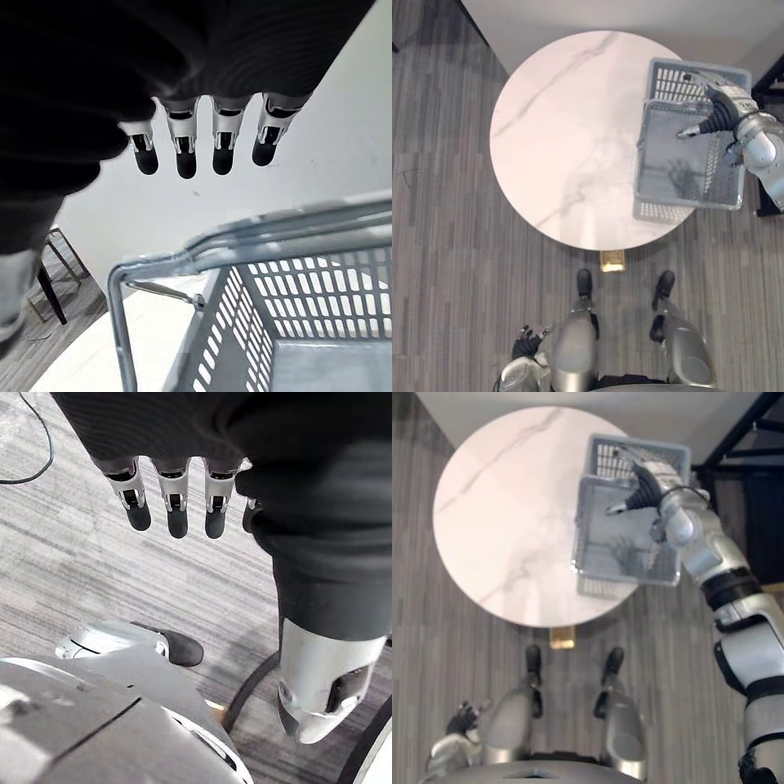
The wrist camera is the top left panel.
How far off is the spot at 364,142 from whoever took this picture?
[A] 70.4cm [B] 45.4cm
B

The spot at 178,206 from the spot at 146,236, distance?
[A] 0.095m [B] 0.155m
B

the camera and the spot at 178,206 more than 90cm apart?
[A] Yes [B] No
B

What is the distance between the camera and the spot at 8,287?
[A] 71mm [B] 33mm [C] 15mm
A

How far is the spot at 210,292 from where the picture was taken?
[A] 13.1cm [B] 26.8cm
B

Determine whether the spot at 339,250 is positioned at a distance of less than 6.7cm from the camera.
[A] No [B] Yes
A

